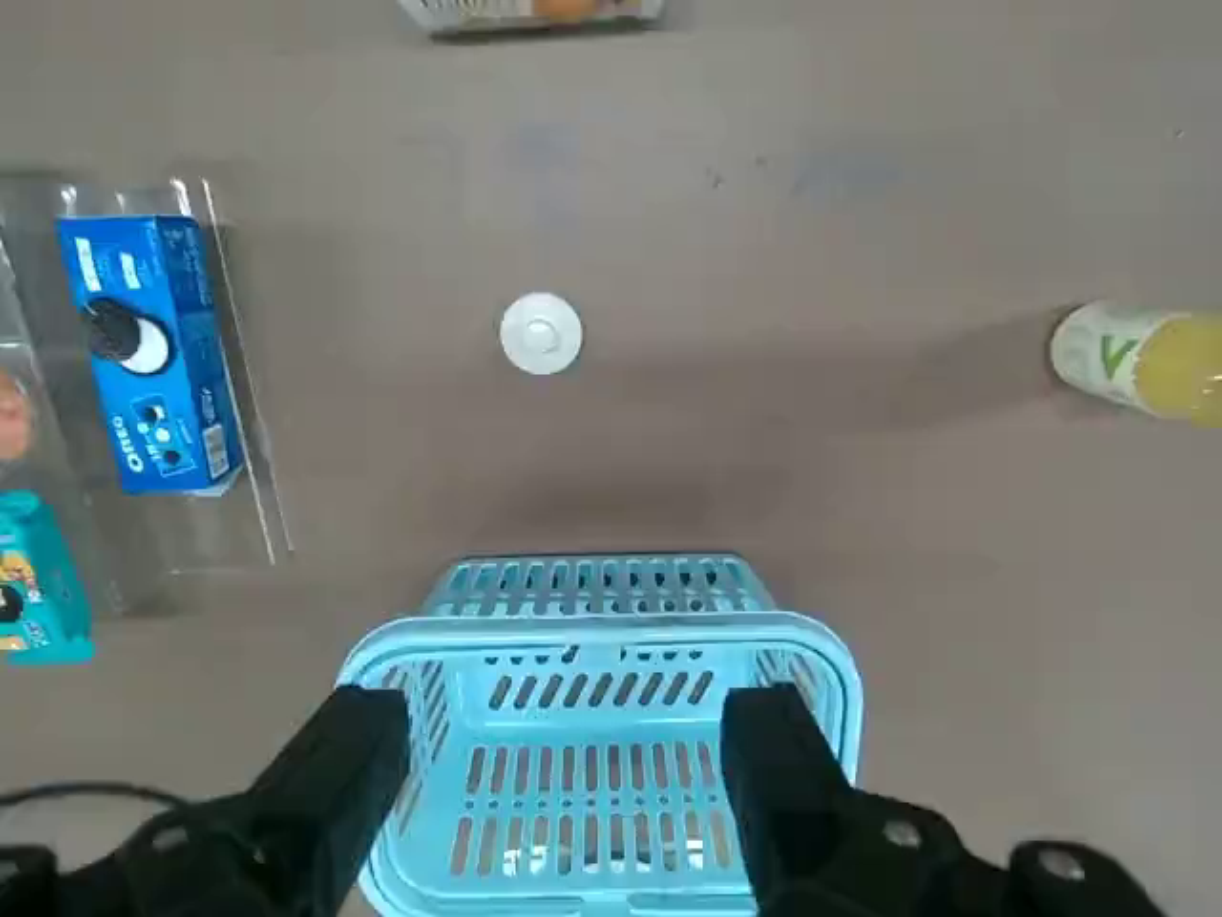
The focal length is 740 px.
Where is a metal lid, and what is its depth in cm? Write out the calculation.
Pixel: (543, 331)
Edges: (499, 334), (583, 334)
Size in pixels = 583 - 499 = 84 px
Physical size ≈ 6.2 cm
Depth = focal length · physical size / size in pixels = 740 · 6.2 / 84 = 54.6 cm
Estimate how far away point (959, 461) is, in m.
0.59
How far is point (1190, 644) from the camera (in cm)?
64.4
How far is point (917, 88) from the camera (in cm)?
50.2
